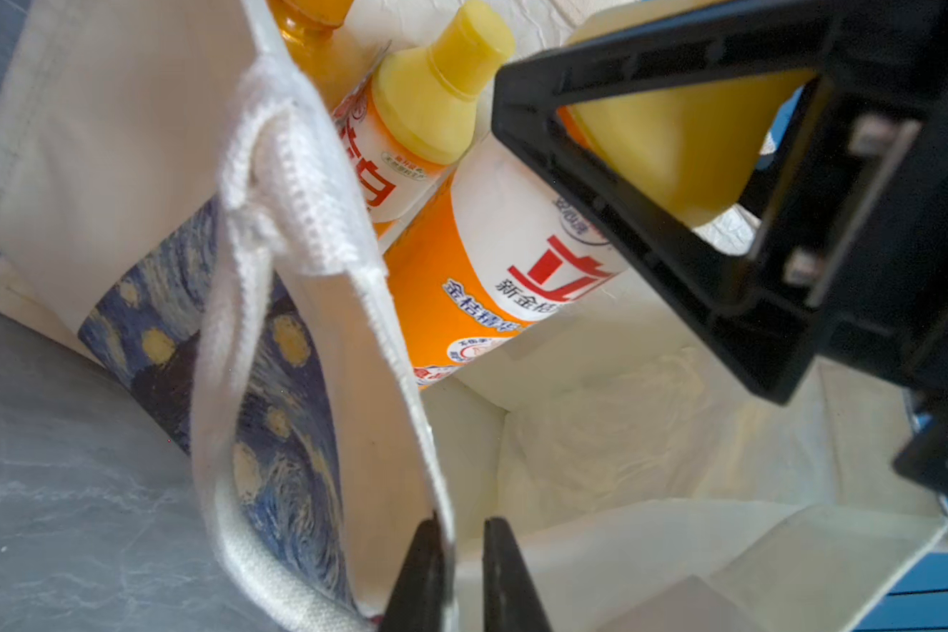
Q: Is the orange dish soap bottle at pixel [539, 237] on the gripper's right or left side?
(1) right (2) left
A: 1
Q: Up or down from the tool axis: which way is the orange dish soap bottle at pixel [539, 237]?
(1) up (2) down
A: 1
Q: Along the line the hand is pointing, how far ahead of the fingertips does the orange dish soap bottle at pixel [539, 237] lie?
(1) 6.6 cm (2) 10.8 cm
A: 1
